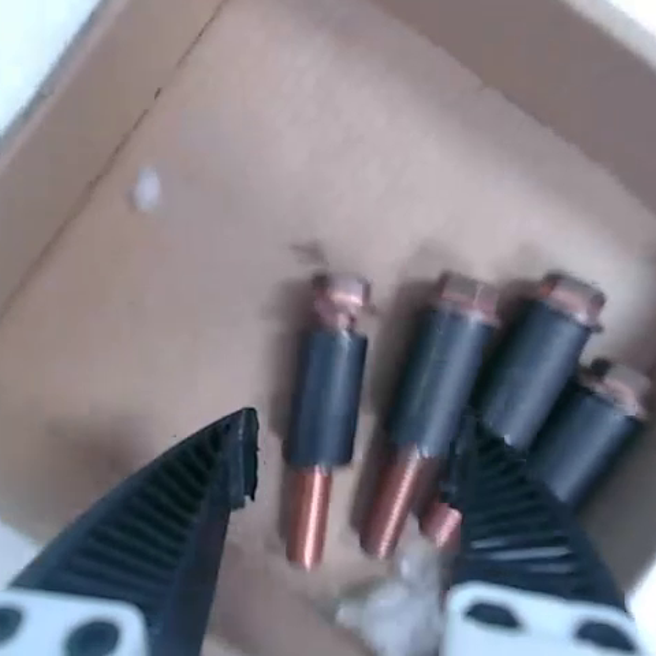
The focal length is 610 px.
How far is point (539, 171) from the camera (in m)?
0.175
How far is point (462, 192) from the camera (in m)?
0.175
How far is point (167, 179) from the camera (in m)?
0.176
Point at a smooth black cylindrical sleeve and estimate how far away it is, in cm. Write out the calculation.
Pixel: (325, 397)
Edges: (316, 465), (335, 333)
Apparent span = sqrt((335 - 316)^2 + (465 - 333)^2) = 133 px
True span: about 3.6 cm
Distance from the camera = focal length * true span / apparent span = 610 * 3.6 / 133 = 16.5 cm
